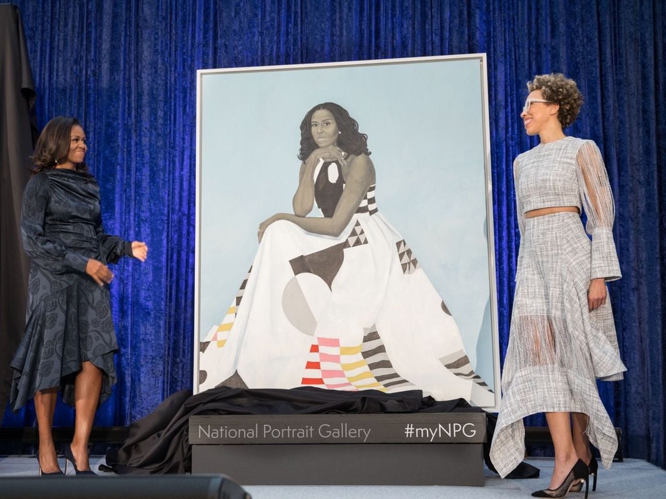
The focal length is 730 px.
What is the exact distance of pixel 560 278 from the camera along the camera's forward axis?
2.57 meters

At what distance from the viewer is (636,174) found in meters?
3.91

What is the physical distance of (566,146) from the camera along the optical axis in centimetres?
264

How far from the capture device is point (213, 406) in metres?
2.90

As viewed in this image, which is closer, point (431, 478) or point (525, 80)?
point (431, 478)

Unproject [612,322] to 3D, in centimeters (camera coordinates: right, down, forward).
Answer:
(98, 25, 258)

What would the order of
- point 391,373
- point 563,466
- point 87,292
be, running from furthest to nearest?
point 391,373 > point 87,292 > point 563,466

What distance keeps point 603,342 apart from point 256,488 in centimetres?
135

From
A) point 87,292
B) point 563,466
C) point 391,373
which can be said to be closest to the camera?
point 563,466

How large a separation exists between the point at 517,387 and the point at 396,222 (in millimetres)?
1457

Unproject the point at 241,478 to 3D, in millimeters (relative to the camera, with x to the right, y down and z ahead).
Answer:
(-353, 881, 2817)

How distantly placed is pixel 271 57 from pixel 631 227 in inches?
87.0

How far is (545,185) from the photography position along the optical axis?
2624mm

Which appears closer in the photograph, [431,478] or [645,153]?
[431,478]

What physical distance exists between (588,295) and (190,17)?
116 inches

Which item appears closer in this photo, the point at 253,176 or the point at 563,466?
the point at 563,466

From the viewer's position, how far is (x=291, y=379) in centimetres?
372

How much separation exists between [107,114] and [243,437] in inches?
93.9

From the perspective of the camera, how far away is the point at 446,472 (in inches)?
109

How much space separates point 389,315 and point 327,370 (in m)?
0.42

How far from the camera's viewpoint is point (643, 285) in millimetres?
3813

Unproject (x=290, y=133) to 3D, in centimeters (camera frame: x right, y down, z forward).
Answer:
(-23, -63, 398)

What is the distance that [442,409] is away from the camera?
294cm
